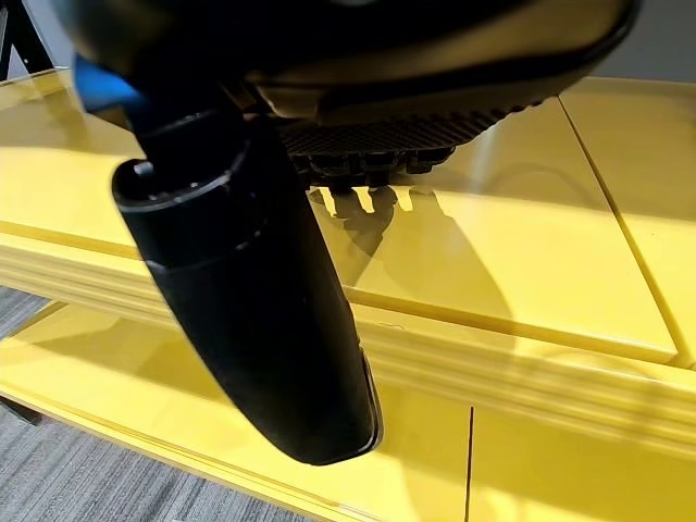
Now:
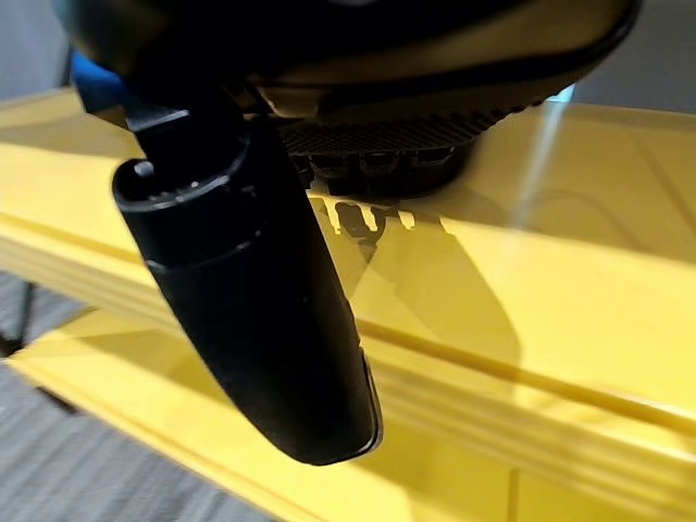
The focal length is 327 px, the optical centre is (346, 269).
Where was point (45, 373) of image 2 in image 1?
[5, 382]
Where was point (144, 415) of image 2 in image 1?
[112, 414]
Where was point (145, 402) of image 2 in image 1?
[112, 402]
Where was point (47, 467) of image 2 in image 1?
[15, 477]
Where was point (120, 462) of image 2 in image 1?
[92, 465]
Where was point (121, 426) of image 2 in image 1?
[88, 427]
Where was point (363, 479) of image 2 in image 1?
hidden
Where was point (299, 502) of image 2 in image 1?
[275, 479]
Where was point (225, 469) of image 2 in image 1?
[200, 457]
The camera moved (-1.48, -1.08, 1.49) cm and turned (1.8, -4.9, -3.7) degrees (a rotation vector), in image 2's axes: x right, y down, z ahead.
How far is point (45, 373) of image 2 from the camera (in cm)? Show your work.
Match in image 1: (5, 382)
Lens distortion: small
Corrected for the turn = (5, 382) rotated by (-1.8, 4.9, 3.7) degrees = (50, 364)
Shift in y = 364 − 373 = -9 px, too small to triangulate
Estimated depth ≈ 57.6 cm
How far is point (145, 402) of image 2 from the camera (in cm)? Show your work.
Match in image 1: (112, 402)
Lens distortion: small
Corrected for the turn = (112, 402) rotated by (-1.8, 4.9, 3.7) degrees = (142, 392)
Shift in y = 392 − 402 = -10 px
Pixels from centre = 392 − 269 = 123 px
Depth = (focal length × move down − pixels from centre × move ahead) ÷ shift = (327 × (-1.08) − 123 × 1.49) ÷ (-10) = (-353.16 − 183.27) ÷ (-10) = -536.43 ÷ (-10) = 53.6 cm
